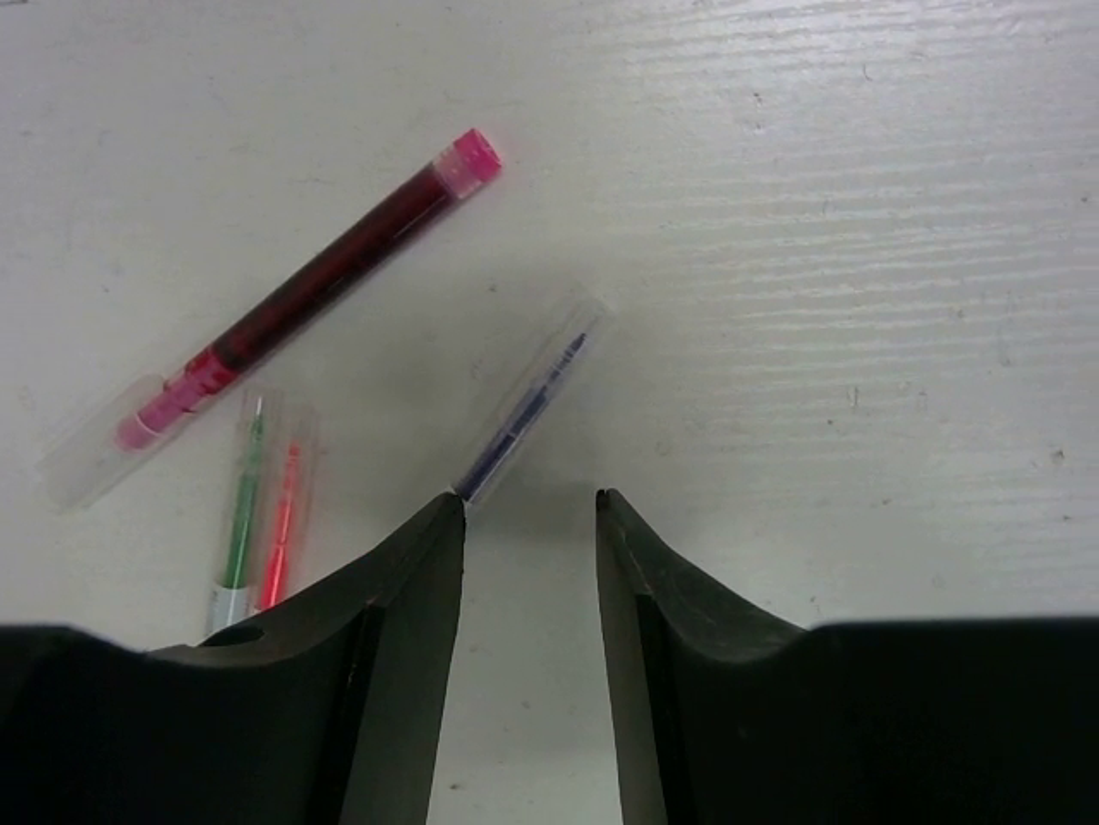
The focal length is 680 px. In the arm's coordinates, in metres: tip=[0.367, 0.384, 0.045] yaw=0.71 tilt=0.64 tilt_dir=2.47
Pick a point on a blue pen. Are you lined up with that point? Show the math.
Blue pen: pixel (522, 404)
Going straight down, the gripper lands at: (537, 488)
Error right in the image ≈ -0.002 m
Error up in the image ≈ 0.020 m
Image right, in the arm's axes = (cos(yaw), sin(yaw)) = (cos(0.71), sin(0.71)) = (0.758, 0.652)
Image up, in the arm's axes = (-sin(yaw), cos(yaw)) = (-0.652, 0.758)
Move = error right · image right + error up · image up = -0.002 · (0.758, 0.652) + 0.020 · (-0.652, 0.758) = (-0.015, 0.014) m
Goal = tip + move = (0.367, 0.384) + (-0.015, 0.014) = (0.352, 0.398) m
Length of the move = √((-0.015)² + 0.014²) = 0.021 m
Lined up (within 0.02 m)? 0.021 ≥ 0.02, so no
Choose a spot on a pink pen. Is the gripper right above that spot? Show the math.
Pink pen: pixel (301, 291)
Going straight down, the gripper lands at: (537, 488)
Error right in the image ≈ -0.048 m
Error up in the image ≈ 0.047 m
Image right, in the arm's axes = (cos(yaw), sin(yaw)) = (cos(0.71), sin(0.71)) = (0.758, 0.652)
Image up, in the arm's axes = (-sin(yaw), cos(yaw)) = (-0.652, 0.758)
Move = error right · image right + error up · image up = -0.048 · (0.758, 0.652) + 0.047 · (-0.652, 0.758) = (-0.067, 0.004) m
Goal = tip + move = (0.367, 0.384) + (-0.067, 0.004) = (0.300, 0.388) m
Length of the move = √((-0.067)² + 0.004²) = 0.067 m
Lined up (within 0.02 m)? 0.067 ≥ 0.02, so no
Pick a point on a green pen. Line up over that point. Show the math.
Green pen: pixel (248, 490)
Going straight down, the gripper lands at: (537, 488)
Error right in the image ≈ -0.071 m
Error up in the image ≈ -0.002 m
Image right, in the arm's axes = (cos(yaw), sin(yaw)) = (cos(0.71), sin(0.71)) = (0.758, 0.652)
Image up, in the arm's axes = (-sin(yaw), cos(yaw)) = (-0.652, 0.758)
Move = error right · image right + error up · image up = -0.071 · (0.758, 0.652) + (-0.002) · (-0.652, 0.758) = (-0.053, -0.048) m
Goal = tip + move = (0.367, 0.384) + (-0.053, -0.048) = (0.314, 0.336) m
Length of the move = √((-0.053)² + (-0.048)²) = 0.072 m
Lined up already (within 0.02 m)? 0.072 ≥ 0.02, so no
